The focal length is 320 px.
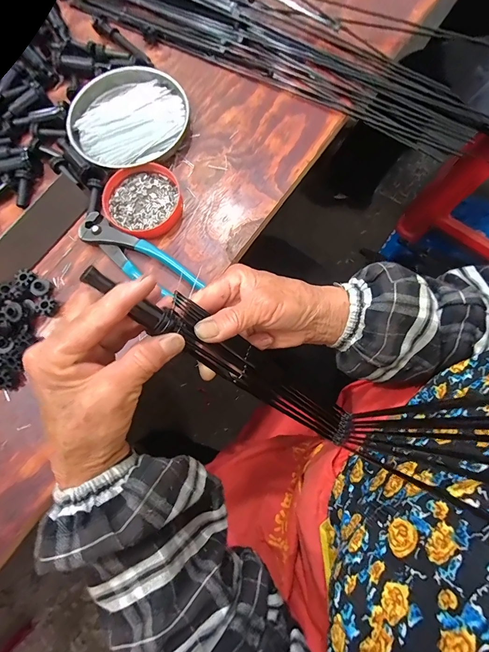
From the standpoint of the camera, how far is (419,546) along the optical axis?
182mm

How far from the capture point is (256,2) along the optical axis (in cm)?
39.5

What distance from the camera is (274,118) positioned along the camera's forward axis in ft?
1.231

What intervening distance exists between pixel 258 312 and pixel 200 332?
0.047m

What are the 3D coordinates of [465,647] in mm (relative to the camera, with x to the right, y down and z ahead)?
(96, 139, 140)

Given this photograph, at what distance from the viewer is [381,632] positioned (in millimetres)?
172

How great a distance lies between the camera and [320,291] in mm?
286

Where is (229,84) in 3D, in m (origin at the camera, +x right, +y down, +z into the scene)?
(-0.018, -0.288, 0.387)

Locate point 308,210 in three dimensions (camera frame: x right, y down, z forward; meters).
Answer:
(0.235, -0.421, 1.186)

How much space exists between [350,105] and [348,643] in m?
0.473

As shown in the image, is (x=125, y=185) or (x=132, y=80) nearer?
(x=125, y=185)

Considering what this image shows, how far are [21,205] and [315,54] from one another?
382 millimetres

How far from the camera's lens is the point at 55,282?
0.337 metres

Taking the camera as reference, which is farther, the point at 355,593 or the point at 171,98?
the point at 171,98

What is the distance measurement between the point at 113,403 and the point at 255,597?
6.87 inches

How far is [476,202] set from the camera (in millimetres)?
1131

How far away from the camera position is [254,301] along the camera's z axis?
0.254 meters

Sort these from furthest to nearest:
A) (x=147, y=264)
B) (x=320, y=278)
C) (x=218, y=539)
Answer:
(x=320, y=278) → (x=147, y=264) → (x=218, y=539)

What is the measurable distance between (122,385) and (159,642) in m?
0.156

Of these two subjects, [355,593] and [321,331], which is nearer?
[355,593]

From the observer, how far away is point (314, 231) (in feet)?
3.940

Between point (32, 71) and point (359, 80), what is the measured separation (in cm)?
39.0

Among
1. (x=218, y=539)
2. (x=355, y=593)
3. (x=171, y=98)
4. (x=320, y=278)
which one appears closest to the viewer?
(x=355, y=593)
